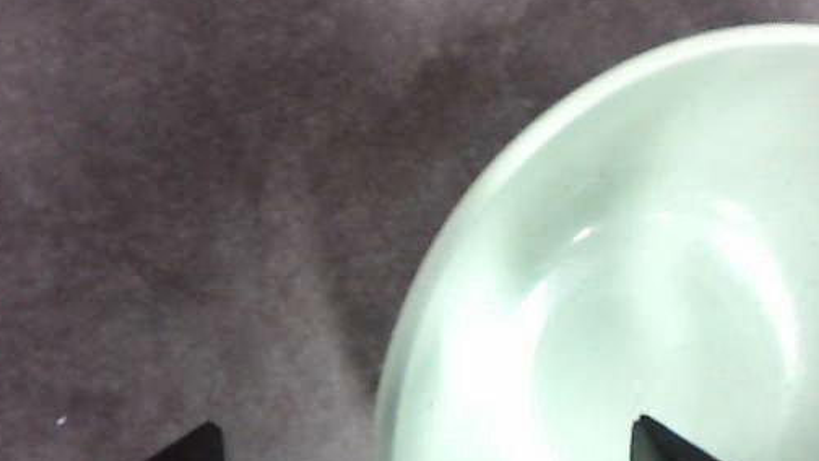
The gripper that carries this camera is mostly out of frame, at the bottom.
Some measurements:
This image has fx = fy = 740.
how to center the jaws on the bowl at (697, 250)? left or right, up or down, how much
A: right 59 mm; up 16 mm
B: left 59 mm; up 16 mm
A
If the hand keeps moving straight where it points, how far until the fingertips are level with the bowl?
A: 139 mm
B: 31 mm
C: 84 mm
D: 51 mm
D
